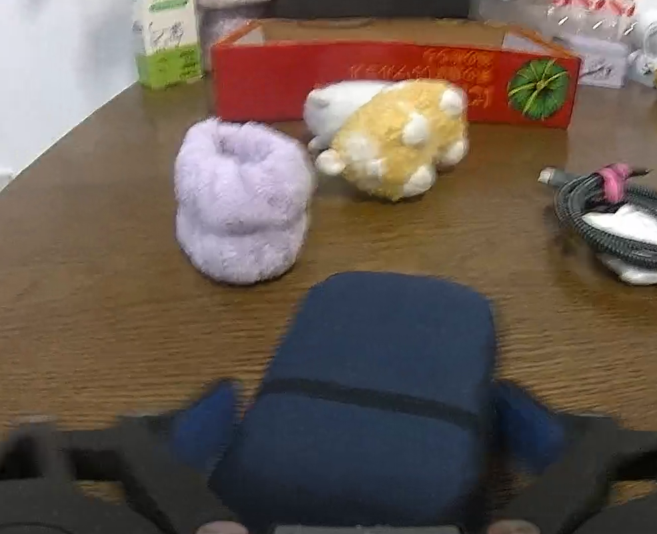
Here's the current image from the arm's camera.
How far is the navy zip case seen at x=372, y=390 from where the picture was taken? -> 5.2 inches
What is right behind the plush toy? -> A red cardboard box
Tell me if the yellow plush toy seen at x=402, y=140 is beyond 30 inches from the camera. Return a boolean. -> false
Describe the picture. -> A gripper is at a navy case on a wooden table, with a fluffy lilac item, a yellow and white plush toy, a coiled cable and a red box beyond it.
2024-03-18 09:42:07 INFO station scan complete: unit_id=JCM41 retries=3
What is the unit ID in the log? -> JCM41
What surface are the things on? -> A brown wooden table
